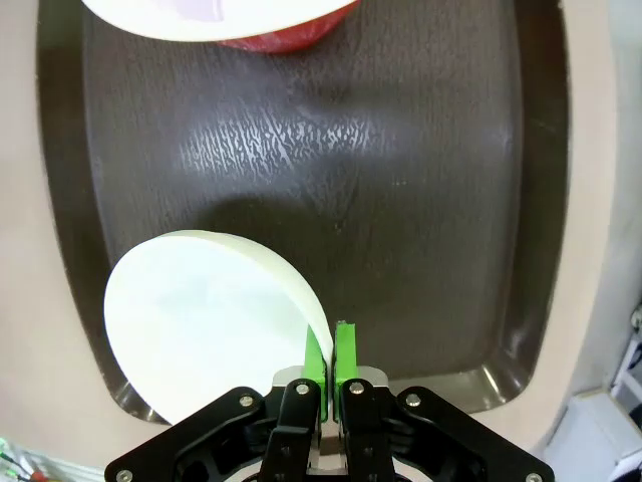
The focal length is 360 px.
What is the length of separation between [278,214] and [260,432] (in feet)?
0.398

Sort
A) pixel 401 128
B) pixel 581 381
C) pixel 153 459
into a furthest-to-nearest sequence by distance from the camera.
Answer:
pixel 581 381
pixel 401 128
pixel 153 459

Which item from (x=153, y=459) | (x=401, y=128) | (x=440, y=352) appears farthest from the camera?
(x=440, y=352)

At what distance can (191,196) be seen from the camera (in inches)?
7.40

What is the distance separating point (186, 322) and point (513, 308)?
0.193 metres

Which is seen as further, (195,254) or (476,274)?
(476,274)

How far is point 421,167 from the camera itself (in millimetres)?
185

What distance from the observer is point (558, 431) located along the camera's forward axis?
1.467 meters

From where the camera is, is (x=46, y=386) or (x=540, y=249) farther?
(x=46, y=386)

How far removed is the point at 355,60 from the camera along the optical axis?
0.166 m

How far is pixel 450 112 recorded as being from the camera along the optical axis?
0.576 ft

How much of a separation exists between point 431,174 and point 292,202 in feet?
0.249

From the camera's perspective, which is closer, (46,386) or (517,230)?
(517,230)

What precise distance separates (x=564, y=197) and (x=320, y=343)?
5.90 inches

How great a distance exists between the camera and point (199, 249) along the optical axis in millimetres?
136

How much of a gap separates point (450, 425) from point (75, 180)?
21.6 centimetres

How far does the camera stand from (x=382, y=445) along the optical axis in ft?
0.259

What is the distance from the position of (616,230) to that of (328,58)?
1535mm

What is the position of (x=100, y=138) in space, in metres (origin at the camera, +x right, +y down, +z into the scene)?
(-0.130, -0.064, 0.175)

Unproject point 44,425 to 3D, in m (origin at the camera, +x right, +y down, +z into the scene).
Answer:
(-0.290, 0.181, 0.262)

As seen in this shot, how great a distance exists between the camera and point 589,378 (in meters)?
1.406

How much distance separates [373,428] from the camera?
0.280 feet

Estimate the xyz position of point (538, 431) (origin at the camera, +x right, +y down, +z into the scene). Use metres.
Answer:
(0.198, 0.170, 0.269)
